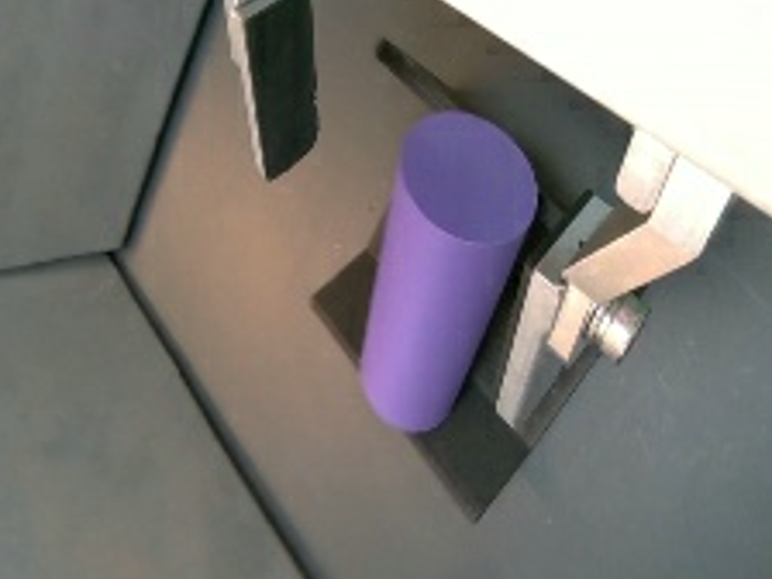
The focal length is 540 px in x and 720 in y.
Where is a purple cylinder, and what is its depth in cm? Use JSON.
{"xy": [466, 198], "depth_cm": 18.2}
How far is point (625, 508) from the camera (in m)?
0.248
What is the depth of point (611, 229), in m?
0.105
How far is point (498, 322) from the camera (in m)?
0.265
